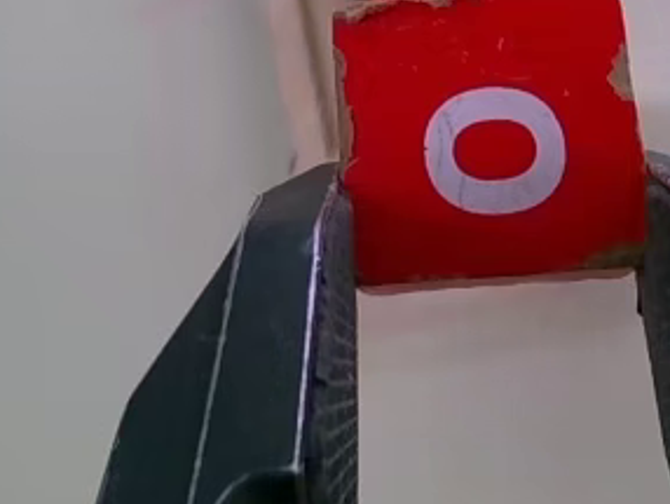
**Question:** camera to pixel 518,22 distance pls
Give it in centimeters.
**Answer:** 9.5 cm

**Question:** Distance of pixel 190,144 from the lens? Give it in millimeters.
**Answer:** 176 mm

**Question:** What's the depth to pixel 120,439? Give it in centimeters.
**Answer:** 6.5 cm

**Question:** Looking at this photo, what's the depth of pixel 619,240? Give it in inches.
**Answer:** 3.6 in

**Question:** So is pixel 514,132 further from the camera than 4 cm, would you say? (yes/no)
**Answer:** yes

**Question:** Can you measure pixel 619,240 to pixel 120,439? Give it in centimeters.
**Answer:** 5.3 cm

